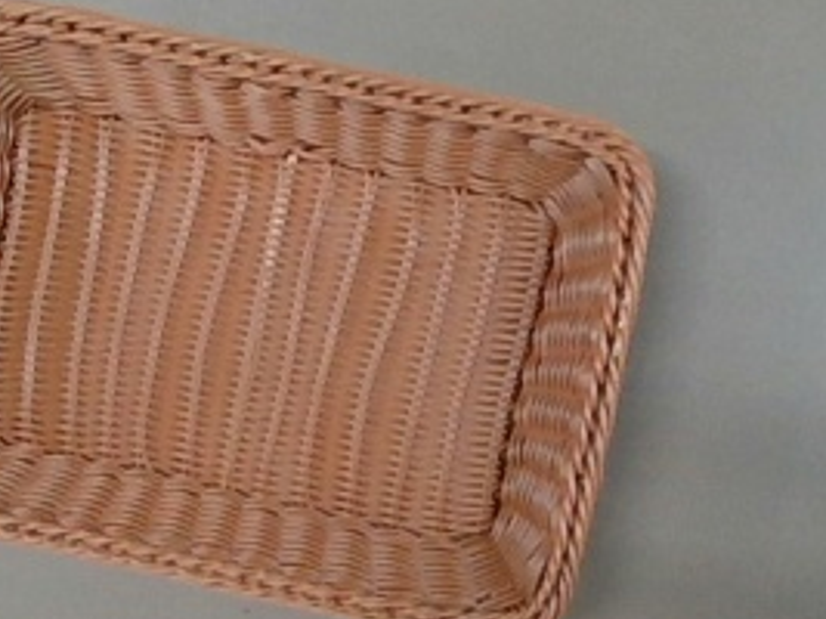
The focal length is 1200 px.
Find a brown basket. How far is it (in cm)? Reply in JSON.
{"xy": [236, 320], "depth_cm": 60.7}
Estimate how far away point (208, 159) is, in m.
0.602
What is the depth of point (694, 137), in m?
0.596
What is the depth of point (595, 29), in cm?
59.4
